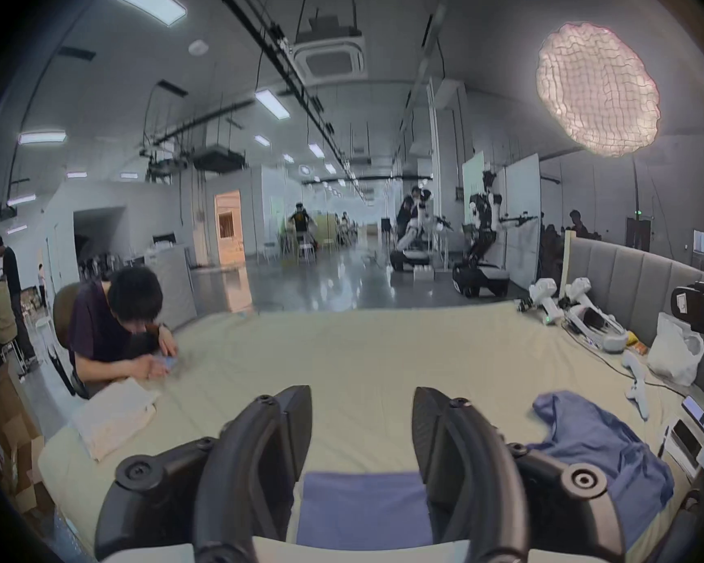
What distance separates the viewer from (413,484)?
0.260 m

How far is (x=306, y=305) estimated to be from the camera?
2.695 m

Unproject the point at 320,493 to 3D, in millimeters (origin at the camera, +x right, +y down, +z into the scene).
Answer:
(-55, 326, 255)

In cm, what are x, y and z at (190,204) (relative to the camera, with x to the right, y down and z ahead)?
(-488.4, -236.3, 566.3)

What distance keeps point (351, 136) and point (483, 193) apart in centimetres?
589.6

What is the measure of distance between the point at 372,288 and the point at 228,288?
258.2 centimetres

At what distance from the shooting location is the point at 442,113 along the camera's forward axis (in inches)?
187.02

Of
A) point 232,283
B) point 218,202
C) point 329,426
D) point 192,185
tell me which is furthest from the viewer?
point 218,202

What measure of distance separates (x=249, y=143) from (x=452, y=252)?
6.643 metres

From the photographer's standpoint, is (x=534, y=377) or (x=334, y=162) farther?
(x=334, y=162)

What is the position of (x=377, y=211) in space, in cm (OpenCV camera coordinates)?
(75.0, -214.8, 679.0)

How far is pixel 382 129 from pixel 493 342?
25.365ft

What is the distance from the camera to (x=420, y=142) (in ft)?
19.753

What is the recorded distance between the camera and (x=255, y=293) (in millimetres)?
3401

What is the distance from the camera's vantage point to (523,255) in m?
2.523

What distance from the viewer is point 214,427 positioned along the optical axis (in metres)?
0.378

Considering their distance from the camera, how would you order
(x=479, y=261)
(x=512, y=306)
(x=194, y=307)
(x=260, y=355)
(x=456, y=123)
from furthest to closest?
(x=456, y=123)
(x=479, y=261)
(x=194, y=307)
(x=512, y=306)
(x=260, y=355)

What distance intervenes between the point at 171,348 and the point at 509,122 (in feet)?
27.311

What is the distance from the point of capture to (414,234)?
12.896ft

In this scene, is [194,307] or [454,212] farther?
[454,212]

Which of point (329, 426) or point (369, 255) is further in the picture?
point (369, 255)

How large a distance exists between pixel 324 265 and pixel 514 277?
12.300ft

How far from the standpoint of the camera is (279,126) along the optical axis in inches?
224.47
